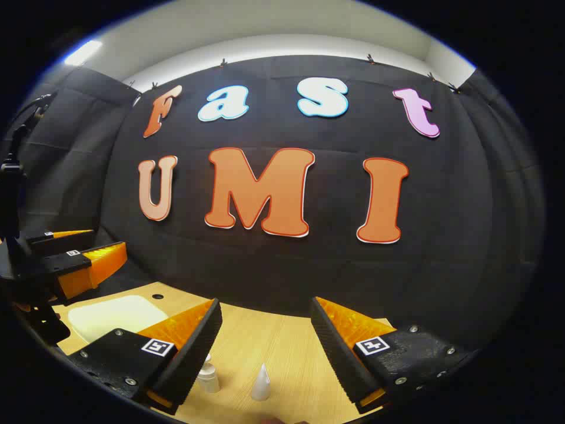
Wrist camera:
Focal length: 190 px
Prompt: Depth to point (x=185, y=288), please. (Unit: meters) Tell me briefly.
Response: The distance from the camera to point (x=185, y=288) is 0.679 m.

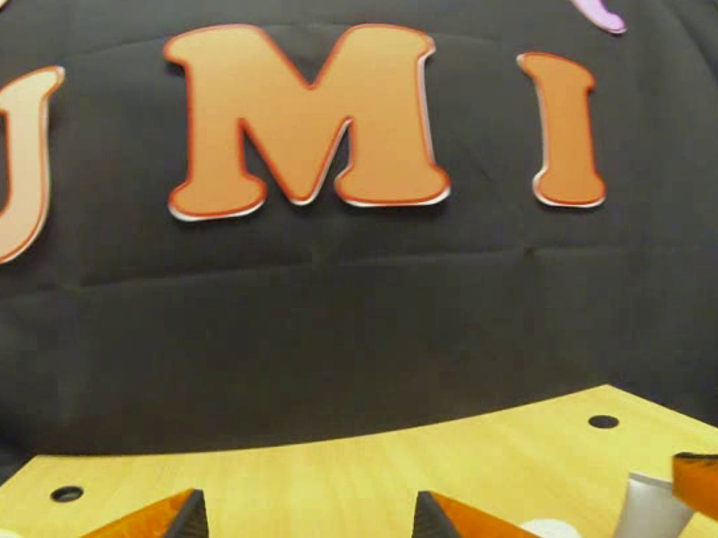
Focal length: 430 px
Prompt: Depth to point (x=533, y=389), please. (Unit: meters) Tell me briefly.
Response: The distance from the camera to point (x=533, y=389) is 0.671 m.

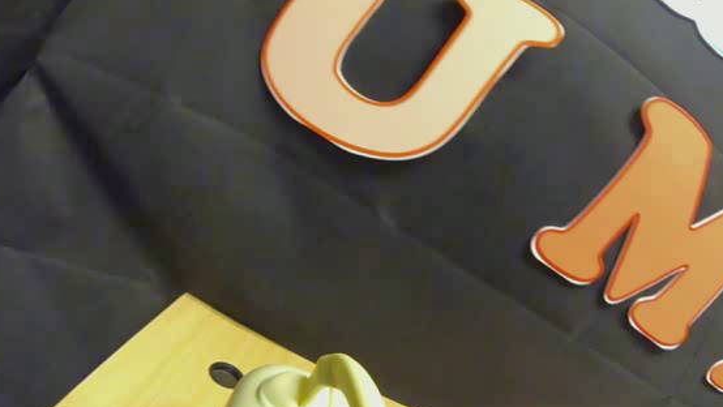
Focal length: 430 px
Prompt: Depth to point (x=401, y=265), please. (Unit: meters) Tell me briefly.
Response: The distance from the camera to point (x=401, y=265) is 0.585 m.

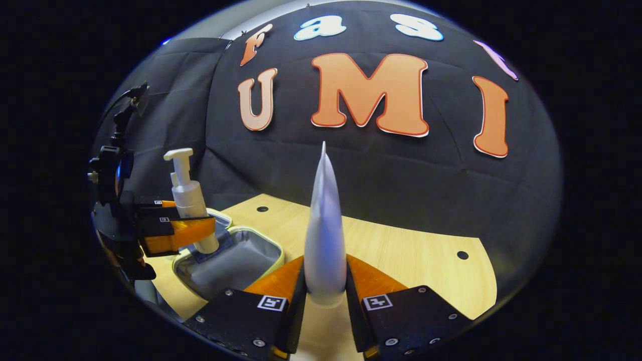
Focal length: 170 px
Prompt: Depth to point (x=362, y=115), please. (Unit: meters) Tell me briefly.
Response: The distance from the camera to point (x=362, y=115) is 0.409 m.

